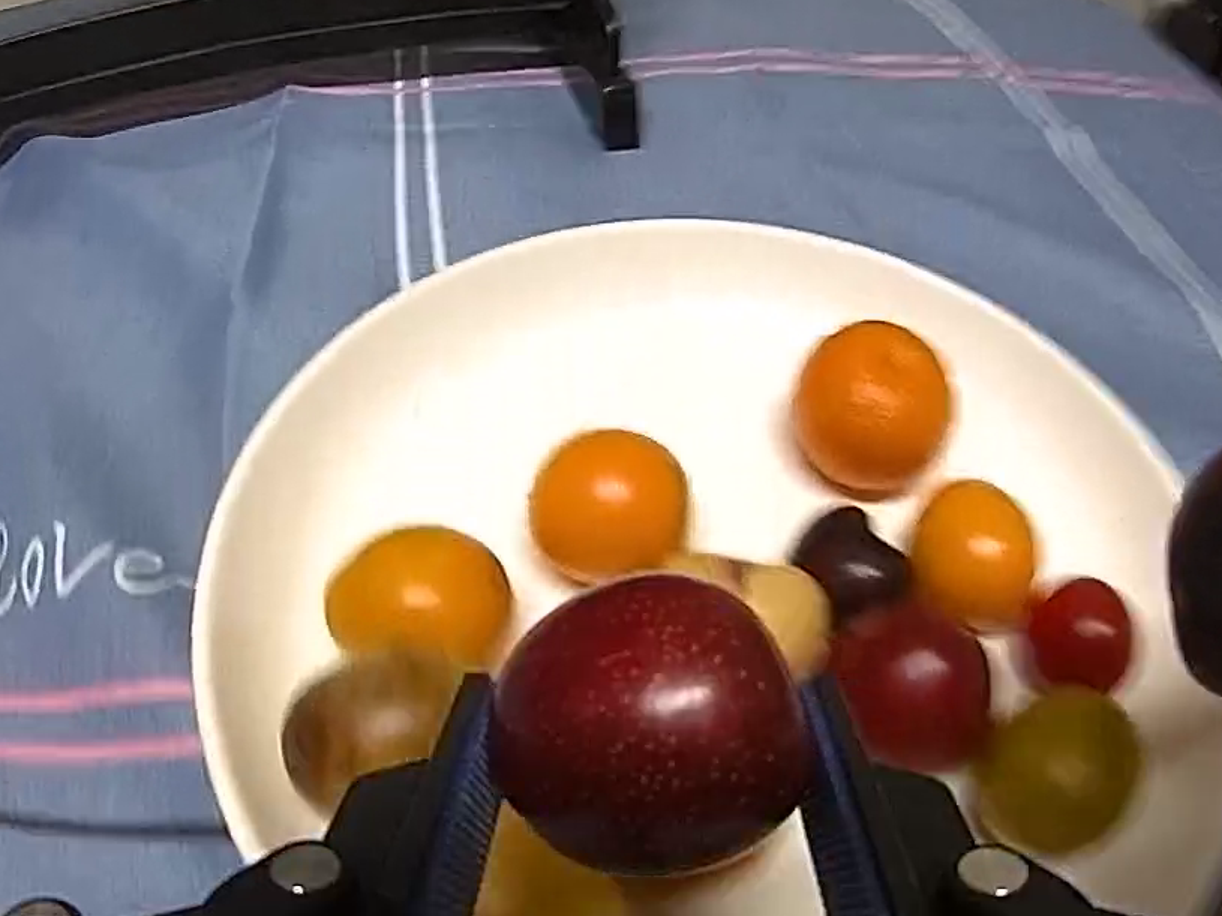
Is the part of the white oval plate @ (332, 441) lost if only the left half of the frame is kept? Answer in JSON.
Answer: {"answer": "no"}
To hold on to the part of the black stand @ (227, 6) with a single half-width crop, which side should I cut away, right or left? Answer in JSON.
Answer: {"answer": "right"}
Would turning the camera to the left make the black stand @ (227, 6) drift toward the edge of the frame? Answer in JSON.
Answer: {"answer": "no"}
